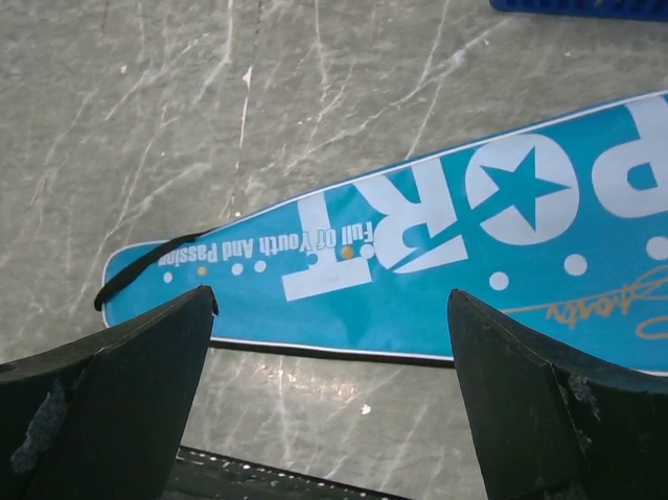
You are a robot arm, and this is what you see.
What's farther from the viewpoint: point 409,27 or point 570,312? point 409,27
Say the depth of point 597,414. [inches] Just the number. 2.4
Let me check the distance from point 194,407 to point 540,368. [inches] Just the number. 17.1
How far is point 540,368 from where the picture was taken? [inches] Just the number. 3.1
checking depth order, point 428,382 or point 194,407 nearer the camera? point 428,382
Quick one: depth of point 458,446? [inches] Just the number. 14.6
